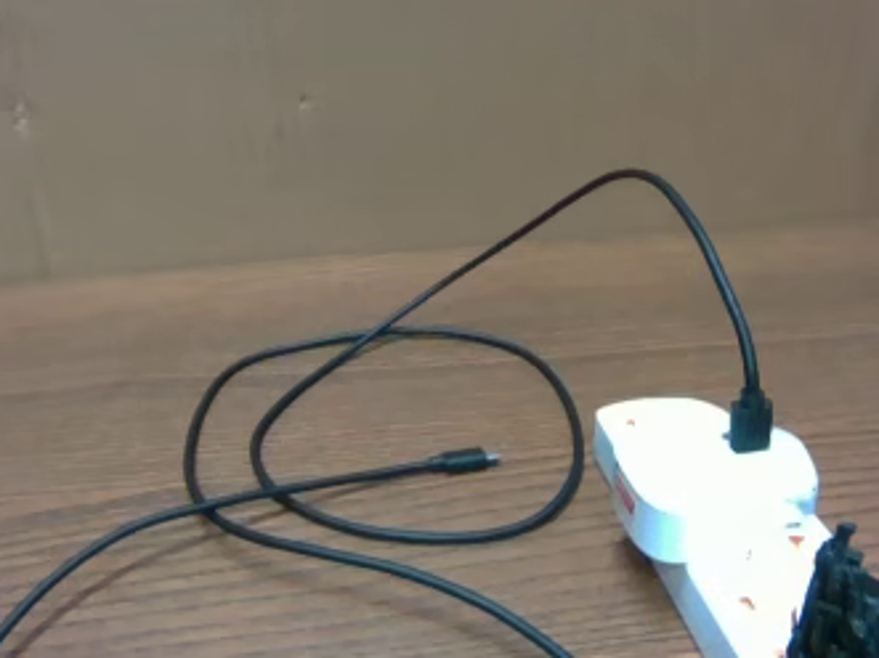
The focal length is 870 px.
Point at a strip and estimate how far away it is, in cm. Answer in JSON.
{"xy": [694, 497], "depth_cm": 29.9}
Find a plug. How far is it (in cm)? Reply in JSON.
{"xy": [750, 425], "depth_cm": 30.9}
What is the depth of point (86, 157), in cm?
59.0
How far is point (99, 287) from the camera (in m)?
0.601
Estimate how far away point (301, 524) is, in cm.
37.3
